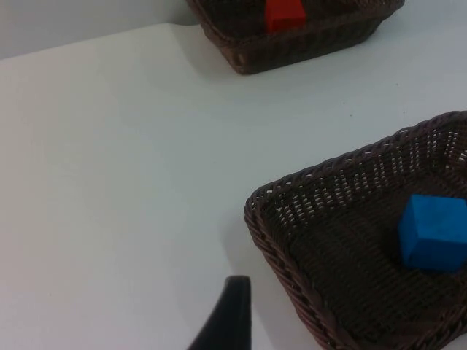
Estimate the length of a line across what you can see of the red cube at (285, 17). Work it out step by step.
Real span ≈ 6.1 cm
Endpoints: (264, 17), (306, 17)
Apparent span = 306 - 264 = 42 px
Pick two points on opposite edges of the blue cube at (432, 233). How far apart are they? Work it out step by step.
Real span ≈ 6.9 cm
Endpoints: (432, 196), (432, 269)
Apparent span = 269 - 196 = 73 px
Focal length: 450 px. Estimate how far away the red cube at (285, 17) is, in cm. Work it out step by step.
Depth = focal length * real span / apparent span = 450 * 6.1 / 42 = 65.4 cm
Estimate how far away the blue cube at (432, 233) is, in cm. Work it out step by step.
Depth = focal length * real span / apparent span = 450 * 6.9 / 73 = 42.5 cm
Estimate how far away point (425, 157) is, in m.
0.50
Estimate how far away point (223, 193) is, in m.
0.51
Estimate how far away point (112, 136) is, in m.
0.58
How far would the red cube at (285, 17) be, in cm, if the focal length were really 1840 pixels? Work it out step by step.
Depth = focal length * real span / apparent span = 1840 * 6.1 / 42 = 267.2 cm
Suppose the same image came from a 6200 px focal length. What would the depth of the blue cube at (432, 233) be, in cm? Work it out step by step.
Depth = focal length * real span / apparent span = 6200 * 6.9 / 73 = 586.0 cm
